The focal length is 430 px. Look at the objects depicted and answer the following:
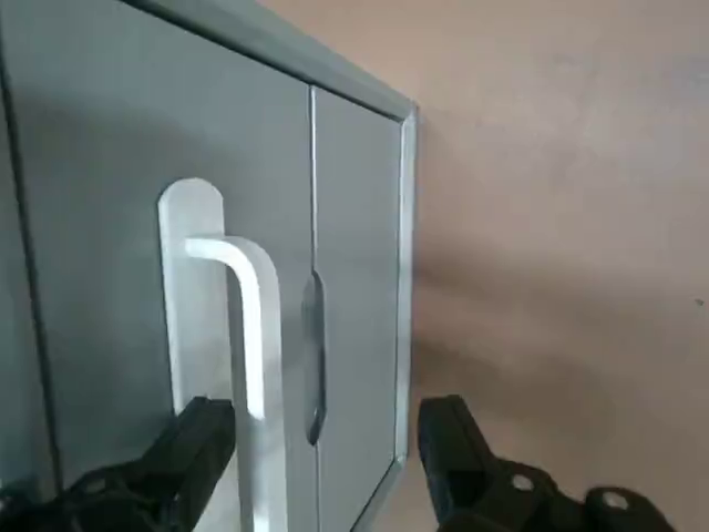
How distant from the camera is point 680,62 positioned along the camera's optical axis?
0.290 meters

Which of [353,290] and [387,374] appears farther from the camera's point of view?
[387,374]

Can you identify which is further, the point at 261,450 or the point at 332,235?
the point at 332,235

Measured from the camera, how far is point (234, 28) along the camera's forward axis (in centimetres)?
16.3

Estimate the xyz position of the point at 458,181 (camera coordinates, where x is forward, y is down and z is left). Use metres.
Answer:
(0.363, -0.076, -0.085)

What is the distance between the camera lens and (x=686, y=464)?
1.077 feet

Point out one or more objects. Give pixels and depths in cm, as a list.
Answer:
- pale bar handle (249, 344): 14.8 cm
- gray drawer (145, 277): 13.9 cm

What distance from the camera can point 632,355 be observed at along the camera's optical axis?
331mm

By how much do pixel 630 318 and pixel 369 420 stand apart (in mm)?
218

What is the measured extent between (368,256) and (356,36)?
0.679ft

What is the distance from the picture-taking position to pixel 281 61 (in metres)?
0.196

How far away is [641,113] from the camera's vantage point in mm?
304

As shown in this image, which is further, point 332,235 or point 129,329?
point 332,235

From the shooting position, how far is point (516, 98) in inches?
13.17

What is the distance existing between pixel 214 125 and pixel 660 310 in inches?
13.10

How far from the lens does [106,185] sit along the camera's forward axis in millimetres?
125

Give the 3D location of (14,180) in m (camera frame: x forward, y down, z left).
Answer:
(0.103, -0.022, 0.083)

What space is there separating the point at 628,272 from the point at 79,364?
1.149 feet
